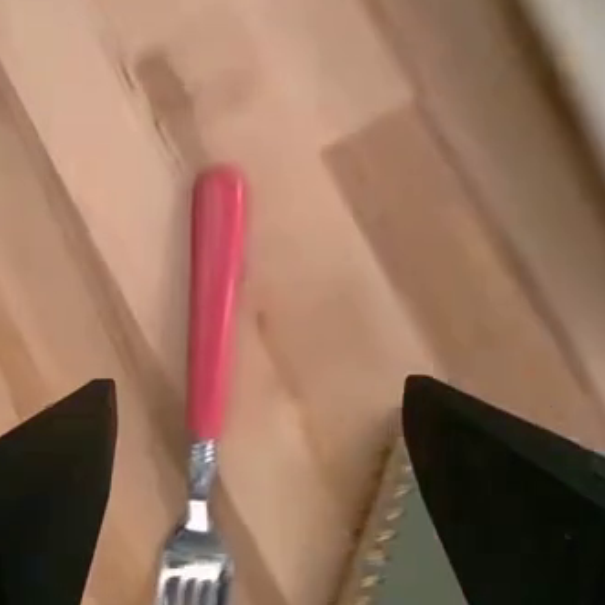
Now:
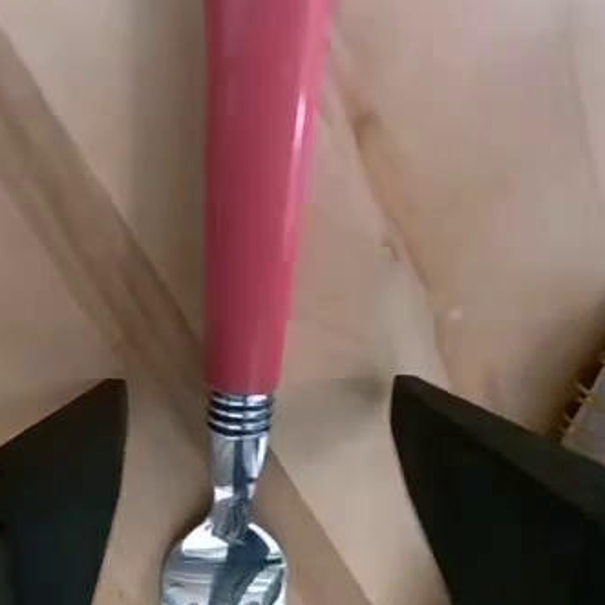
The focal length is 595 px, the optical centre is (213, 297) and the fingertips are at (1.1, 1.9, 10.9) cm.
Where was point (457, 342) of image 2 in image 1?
[314, 432]
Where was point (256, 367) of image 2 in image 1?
[216, 428]
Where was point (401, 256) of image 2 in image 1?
[283, 386]
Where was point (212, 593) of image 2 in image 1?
[186, 568]
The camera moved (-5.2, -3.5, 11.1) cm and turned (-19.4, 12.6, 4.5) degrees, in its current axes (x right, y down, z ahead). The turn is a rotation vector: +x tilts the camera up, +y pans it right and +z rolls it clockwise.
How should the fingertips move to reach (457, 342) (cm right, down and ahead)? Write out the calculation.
Same point in image 1: (314, 432)
Lens distortion: small
Without the rotation = (314, 432) rotated by (19.4, -12.6, -4.5) degrees = (183, 224)
Parallax in x = 183 - 457 = -274 px
Pixels from centre = 183 - 213 = -30 px
Depth = (focal length · move right - pixels from centre · move ahead) / parallax = (595 · (-5.2) - (-30) · 11.1) / (-274) = (-3094 - (-333)) / (-274) = -2761 / (-274) = 10.1 cm
Right of the camera = (x - centre x) · depth / focal length = (457 - 213) · 10.1 / 595 = 4.1 cm
Down from the camera = (y - centre y) · depth / focal length = (342 - 297) · 10.1 / 595 = 0.8 cm
Offset = (right, down, depth) - fingertips = (4.1, 0.8, 10.1) - (1.1, 1.9, 10.9) = (3.0, -1.1, -0.8) cm
Between the fingers? maybe
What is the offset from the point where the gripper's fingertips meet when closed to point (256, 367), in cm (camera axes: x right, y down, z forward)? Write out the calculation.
Same point in image 1: (216, 428)
Lens distortion: small
Without the rotation = (216, 428) rotated by (19.4, -12.6, -4.5) degrees = (85, 229)
Parallax in x = 85 - 256 = -171 px
Pixels from centre = 85 - 213 = -128 px
Depth = (focal length · move right - pixels from centre · move ahead) / parallax = (595 · (-5.2) - (-128) · 11.1) / (-171) = (-3094 - (-1420.8)) / (-171) = -1673.2 / (-171) = 9.8 cm
Right of the camera = (x - centre x) · depth / focal length = (256 - 213) · 9.8 / 595 = 0.7 cm
Down from the camera = (y - centre y) · depth / focal length = (367 - 297) · 9.8 / 595 = 1.2 cm
Offset = (right, down, depth) - fingertips = (0.7, 1.2, 9.8) - (1.1, 1.9, 10.9) = (-0.4, -0.7, -1.1) cm
Between the fingers? maybe
